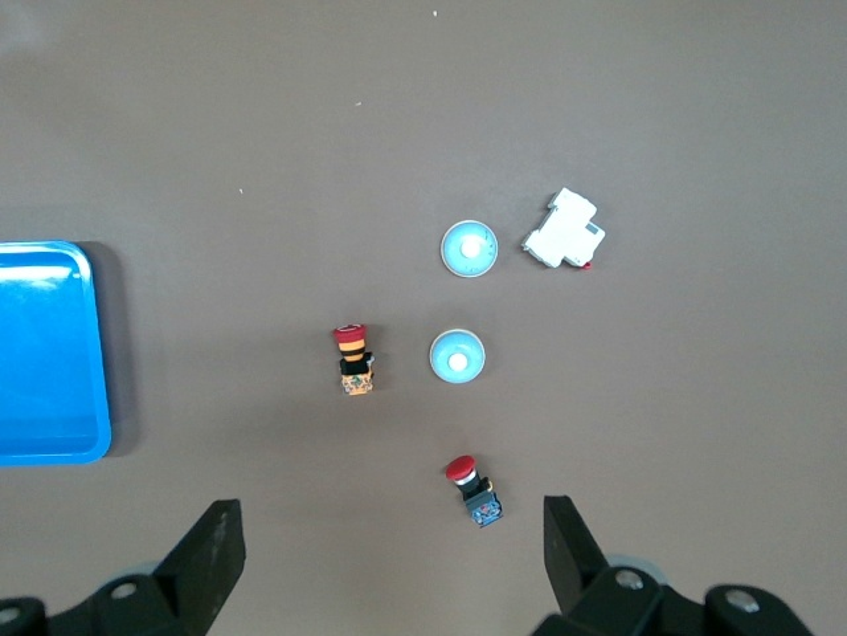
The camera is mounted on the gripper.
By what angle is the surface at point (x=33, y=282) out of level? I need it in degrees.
2
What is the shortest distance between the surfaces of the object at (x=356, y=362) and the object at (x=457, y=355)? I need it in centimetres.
6.7
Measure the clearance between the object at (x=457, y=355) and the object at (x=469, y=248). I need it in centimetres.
6.0
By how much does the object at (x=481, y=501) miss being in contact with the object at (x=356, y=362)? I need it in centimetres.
13.0
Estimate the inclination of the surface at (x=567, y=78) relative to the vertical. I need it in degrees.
90
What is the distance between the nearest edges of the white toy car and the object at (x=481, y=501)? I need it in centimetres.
23.8
